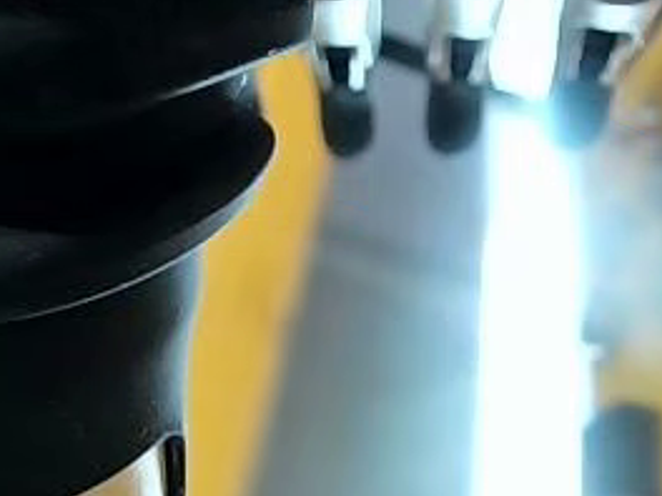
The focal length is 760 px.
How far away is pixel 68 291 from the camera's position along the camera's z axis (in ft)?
0.201

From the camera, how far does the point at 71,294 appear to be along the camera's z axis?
2.41 inches

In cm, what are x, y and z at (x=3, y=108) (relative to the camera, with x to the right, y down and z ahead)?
(-2.3, -1.0, 5.5)

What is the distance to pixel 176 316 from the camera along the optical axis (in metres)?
0.076

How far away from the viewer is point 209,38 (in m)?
0.059

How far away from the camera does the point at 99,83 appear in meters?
0.056

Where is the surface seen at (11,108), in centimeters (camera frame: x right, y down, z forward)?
(-2.3, -1.0, 5.5)

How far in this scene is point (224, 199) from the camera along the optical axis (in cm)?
6.8

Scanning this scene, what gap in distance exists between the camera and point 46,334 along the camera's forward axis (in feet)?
0.215

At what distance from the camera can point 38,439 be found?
7.0cm

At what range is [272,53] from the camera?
0.067 meters

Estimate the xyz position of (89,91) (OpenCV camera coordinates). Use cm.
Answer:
(-1.8, -1.1, 5.6)
